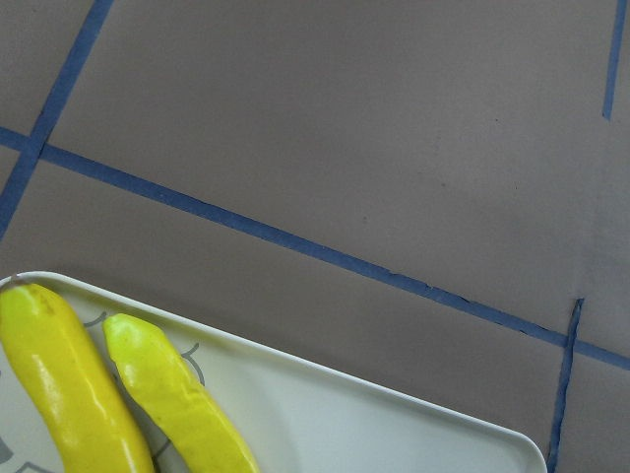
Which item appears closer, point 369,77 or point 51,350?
point 51,350

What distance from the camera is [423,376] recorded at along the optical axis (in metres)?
0.319

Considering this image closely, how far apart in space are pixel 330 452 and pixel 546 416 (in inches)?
6.93

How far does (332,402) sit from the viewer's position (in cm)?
29.5

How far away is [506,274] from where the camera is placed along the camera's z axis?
35.3 centimetres

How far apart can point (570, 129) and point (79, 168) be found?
0.384 metres

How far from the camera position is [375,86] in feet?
1.113

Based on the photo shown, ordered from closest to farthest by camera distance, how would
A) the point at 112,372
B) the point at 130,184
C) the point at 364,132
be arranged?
the point at 112,372, the point at 130,184, the point at 364,132

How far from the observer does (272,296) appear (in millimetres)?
294

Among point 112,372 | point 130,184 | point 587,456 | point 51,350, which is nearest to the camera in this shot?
point 51,350

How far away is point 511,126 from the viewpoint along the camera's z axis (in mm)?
374

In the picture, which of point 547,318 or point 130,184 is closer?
point 130,184

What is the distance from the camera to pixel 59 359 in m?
0.222

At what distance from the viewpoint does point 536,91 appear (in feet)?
1.275

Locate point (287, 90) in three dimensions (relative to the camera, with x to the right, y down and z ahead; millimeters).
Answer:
(-19, -103, 316)

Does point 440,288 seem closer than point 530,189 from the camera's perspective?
Yes

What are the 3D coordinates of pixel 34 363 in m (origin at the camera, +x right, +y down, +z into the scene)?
(-0.135, 0.059, 0.219)

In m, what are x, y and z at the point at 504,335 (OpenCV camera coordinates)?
(0.142, 0.073, 0.345)

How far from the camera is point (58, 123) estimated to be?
0.268 m

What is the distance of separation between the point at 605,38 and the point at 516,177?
0.606ft

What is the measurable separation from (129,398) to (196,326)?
0.169ft

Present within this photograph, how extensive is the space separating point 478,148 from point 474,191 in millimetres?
36

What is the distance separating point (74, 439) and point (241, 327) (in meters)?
0.105
